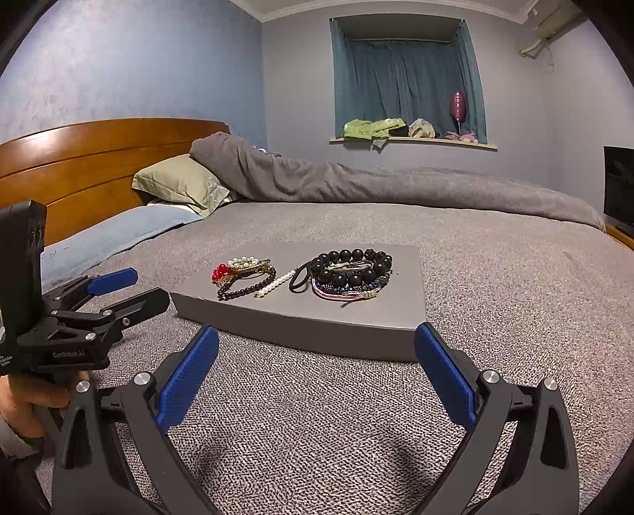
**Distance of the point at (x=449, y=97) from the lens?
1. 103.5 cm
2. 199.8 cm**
2. 199.8 cm

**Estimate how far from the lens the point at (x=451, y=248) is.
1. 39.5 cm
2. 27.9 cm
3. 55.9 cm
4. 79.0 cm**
1. 39.5 cm

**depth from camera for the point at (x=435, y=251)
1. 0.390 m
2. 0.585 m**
1. 0.390 m

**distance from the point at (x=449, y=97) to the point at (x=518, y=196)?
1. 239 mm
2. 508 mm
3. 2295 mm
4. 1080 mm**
3. 2295 mm

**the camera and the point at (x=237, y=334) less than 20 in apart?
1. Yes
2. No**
1. Yes

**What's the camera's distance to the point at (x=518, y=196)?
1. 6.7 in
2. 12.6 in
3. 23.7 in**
3. 23.7 in

